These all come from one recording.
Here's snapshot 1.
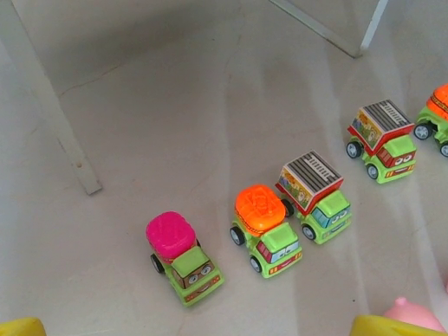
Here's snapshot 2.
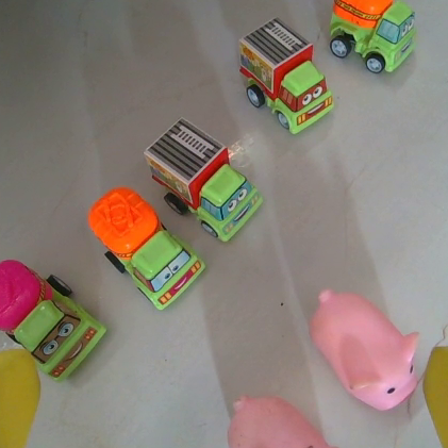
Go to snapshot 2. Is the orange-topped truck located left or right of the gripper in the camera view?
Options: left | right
right
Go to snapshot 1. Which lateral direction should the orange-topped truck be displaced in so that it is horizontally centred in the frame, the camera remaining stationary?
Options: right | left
left
